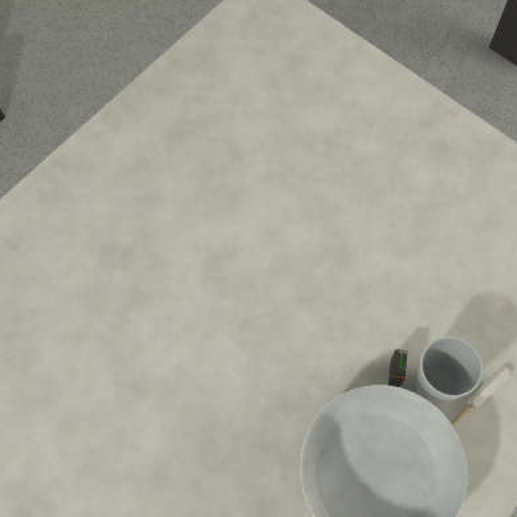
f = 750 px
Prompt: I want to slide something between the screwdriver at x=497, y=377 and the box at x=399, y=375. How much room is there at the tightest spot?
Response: 8 cm.

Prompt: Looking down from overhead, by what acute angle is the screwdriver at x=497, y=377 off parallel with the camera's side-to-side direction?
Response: 41°.

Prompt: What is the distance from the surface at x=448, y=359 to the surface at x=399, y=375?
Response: 8 cm.

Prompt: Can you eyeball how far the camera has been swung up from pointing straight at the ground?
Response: 22°.

